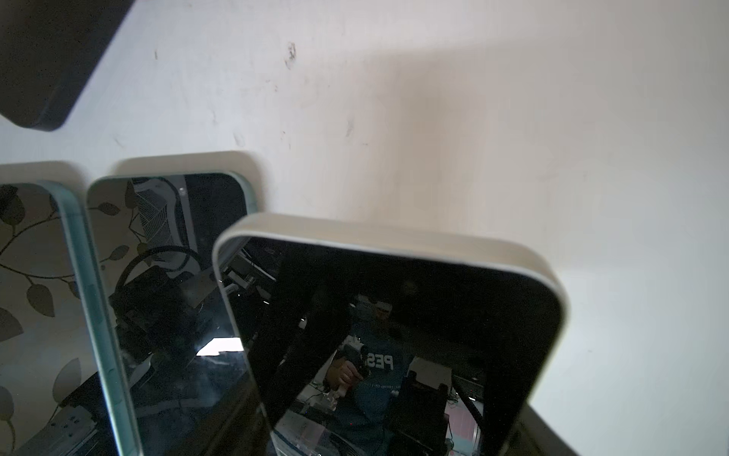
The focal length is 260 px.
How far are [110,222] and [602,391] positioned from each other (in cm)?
26.9

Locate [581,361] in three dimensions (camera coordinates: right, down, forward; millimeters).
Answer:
(118, 75, 145)

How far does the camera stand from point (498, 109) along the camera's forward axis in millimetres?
123

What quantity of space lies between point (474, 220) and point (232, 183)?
0.379 ft

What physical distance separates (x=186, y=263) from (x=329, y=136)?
3.43 inches

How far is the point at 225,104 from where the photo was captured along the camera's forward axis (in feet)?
0.378

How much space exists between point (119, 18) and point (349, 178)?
114 mm

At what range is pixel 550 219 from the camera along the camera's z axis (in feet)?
0.432

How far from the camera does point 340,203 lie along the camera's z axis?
12.4cm

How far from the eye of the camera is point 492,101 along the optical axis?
0.400 feet

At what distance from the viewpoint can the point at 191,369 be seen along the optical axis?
0.127 metres

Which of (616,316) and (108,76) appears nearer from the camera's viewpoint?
(108,76)

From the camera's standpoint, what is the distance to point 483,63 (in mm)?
120

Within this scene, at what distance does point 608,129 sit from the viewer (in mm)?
127

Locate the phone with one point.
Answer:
(394, 315)

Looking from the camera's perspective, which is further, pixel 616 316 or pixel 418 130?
pixel 616 316

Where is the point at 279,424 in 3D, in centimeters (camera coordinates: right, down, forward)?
(-2.6, 5.3, 7.1)
